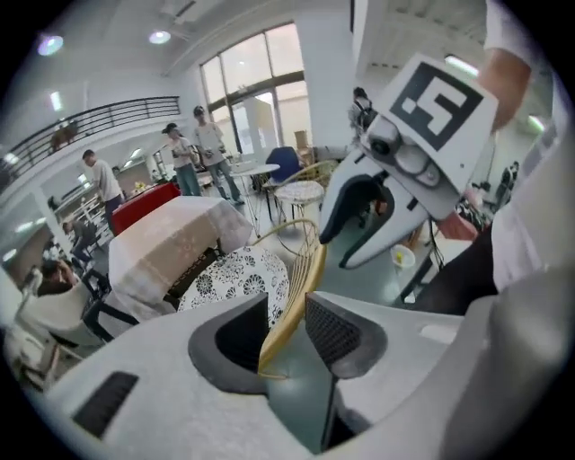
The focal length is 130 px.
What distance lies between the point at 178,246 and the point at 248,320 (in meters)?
0.571

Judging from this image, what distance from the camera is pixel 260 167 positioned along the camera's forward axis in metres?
1.349

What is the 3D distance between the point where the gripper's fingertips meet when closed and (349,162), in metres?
0.140

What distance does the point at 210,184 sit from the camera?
12.467ft

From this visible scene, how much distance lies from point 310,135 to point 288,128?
684mm

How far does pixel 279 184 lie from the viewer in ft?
5.114

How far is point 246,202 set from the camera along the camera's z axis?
2.369m

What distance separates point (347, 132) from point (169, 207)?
11.383 feet

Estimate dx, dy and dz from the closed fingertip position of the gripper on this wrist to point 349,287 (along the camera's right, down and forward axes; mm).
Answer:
(422, 386, 748)

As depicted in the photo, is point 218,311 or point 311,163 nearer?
point 218,311

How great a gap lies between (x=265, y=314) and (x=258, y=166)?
1442mm

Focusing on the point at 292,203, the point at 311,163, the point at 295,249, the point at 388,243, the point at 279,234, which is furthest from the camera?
the point at 311,163

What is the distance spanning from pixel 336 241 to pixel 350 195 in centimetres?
122.0

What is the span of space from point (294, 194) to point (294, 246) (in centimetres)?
53.7

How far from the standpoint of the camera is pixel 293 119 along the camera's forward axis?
3126 millimetres

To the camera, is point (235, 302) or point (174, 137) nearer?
point (235, 302)

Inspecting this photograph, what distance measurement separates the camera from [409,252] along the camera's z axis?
100.8 centimetres

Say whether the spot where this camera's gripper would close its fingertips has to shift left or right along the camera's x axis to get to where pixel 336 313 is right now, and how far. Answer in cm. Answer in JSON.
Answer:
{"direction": "right", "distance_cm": 1.9}

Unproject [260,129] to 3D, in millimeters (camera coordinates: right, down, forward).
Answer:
(-599, -2144, 2644)

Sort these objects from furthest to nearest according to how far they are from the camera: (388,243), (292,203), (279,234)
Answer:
(279,234)
(292,203)
(388,243)

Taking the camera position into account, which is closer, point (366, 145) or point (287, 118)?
point (366, 145)

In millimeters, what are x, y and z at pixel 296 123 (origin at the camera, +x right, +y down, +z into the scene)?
(247, -2766, 3171)

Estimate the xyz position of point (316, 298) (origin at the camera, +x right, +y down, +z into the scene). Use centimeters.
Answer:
(2.1, 5.4, 9.2)

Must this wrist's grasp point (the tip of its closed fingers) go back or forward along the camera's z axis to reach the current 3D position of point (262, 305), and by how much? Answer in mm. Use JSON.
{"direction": "back", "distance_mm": 19}

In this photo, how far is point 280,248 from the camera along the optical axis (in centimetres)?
132.9

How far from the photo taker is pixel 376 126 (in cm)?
8.3

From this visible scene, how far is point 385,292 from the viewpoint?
30.38 inches
